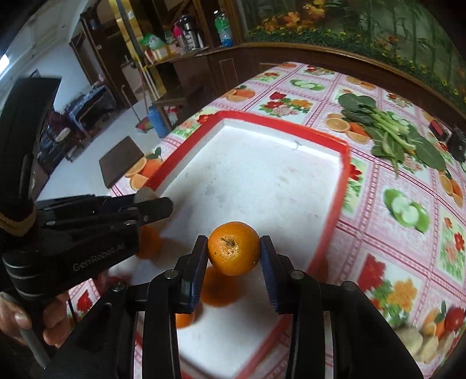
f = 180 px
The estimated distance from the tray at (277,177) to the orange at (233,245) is 5.0 inches.
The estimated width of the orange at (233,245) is 1.3 inches.
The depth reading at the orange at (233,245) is 4.0 inches.
